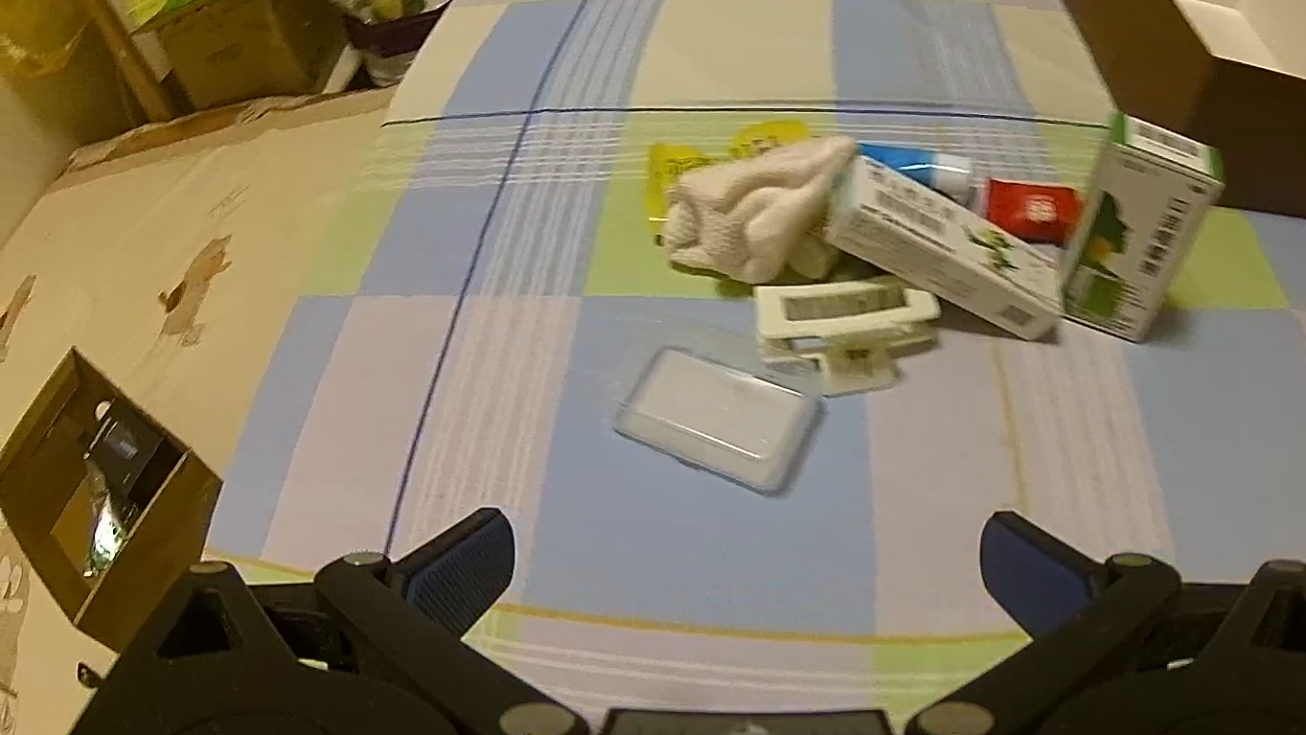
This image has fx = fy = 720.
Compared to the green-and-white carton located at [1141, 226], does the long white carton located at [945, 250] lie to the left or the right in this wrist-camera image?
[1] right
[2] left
[2]
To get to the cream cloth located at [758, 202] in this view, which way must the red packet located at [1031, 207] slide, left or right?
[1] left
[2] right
[1]
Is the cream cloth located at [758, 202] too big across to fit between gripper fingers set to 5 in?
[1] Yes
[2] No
[2]
